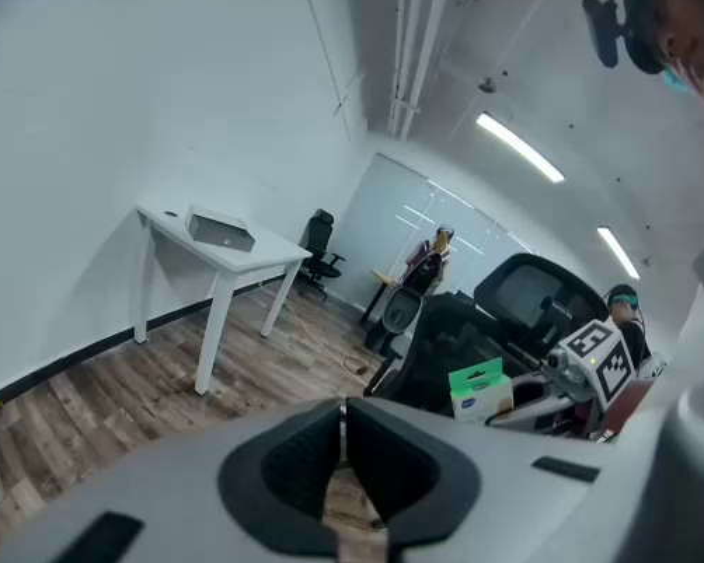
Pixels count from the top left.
Question: Camera distance of the point at (376, 195) (metres)?
Answer: 2.82 metres

Question: Next: the point at (212, 207) or the box at (481, 392), which is closer to the camera?
Answer: the box at (481, 392)

Question: Quick one: depth of the point at (211, 143) (metres)?
Answer: 0.79 metres

Question: What's the z-distance of the point at (372, 255) from the camera (metres)?
Answer: 2.99 metres

Question: distance from camera to the point at (354, 385) (metres)?
Answer: 1.50 metres

